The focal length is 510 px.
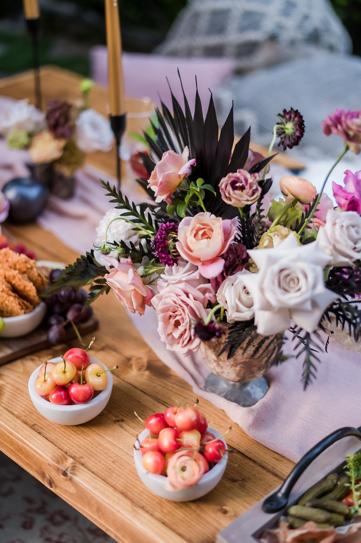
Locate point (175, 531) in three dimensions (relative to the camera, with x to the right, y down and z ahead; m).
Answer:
(-0.01, 0.32, 0.62)

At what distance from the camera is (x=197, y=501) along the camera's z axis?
2.17 ft

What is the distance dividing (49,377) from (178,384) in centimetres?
23

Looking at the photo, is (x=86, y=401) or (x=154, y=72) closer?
(x=86, y=401)

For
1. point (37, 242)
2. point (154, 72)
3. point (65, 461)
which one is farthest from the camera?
point (154, 72)

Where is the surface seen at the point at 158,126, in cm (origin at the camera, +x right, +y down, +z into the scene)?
(-5, -31, 109)

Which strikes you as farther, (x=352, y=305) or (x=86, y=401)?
(x=86, y=401)

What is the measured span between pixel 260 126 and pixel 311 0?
0.96 metres

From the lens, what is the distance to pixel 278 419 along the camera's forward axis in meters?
0.80

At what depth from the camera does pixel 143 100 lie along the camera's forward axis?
1.44 metres

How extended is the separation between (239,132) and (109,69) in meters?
1.30

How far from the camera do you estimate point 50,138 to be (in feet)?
4.26

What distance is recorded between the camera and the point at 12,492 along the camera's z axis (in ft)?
3.58

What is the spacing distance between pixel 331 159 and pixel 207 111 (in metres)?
1.24

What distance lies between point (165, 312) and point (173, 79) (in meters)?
2.16

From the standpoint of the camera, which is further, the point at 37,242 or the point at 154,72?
the point at 154,72

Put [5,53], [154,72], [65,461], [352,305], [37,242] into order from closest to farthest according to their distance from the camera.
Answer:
[352,305] → [65,461] → [37,242] → [154,72] → [5,53]

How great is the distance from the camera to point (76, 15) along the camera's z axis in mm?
3822

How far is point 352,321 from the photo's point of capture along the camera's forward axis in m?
0.60

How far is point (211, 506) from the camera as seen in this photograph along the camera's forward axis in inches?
25.9

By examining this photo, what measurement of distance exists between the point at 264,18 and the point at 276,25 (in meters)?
0.08

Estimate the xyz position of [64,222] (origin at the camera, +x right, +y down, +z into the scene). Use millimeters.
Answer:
(-298, -127, 1307)

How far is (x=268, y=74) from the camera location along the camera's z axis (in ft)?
7.75
